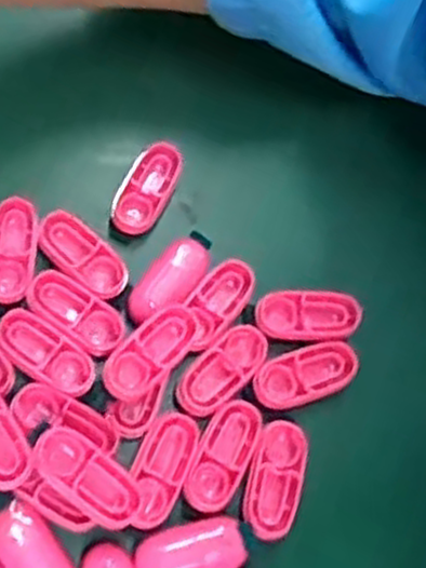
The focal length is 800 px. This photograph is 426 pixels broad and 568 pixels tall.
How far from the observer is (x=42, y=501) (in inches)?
9.39

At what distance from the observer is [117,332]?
25.9 centimetres

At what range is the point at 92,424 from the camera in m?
0.248

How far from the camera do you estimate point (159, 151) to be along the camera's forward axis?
27.8 centimetres

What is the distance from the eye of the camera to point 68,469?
0.230 metres

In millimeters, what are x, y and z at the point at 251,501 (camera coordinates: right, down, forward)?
(11, 65, 254)

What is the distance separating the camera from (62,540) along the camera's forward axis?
0.244m

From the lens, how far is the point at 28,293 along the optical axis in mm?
254

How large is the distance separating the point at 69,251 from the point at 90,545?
0.294 ft

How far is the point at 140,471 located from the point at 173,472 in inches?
0.43

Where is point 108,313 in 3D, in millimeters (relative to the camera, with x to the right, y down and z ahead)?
(-34, 9, 259)

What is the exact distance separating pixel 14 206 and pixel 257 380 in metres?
0.097

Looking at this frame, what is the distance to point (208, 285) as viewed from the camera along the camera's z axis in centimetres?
26.8

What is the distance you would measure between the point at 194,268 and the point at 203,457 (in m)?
0.059

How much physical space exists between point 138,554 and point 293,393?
6.8 centimetres

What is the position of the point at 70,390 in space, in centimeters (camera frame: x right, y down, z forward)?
(-4.4, 3.2, 24.9)

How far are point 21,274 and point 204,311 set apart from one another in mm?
61

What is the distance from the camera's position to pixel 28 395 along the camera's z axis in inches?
9.64
